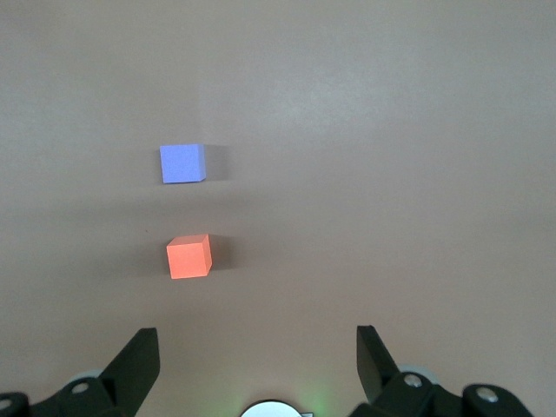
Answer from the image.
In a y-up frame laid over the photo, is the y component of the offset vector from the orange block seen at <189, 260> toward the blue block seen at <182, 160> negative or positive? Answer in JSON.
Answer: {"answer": "positive"}
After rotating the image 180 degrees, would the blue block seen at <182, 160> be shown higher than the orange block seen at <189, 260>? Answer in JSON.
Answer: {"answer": "no"}
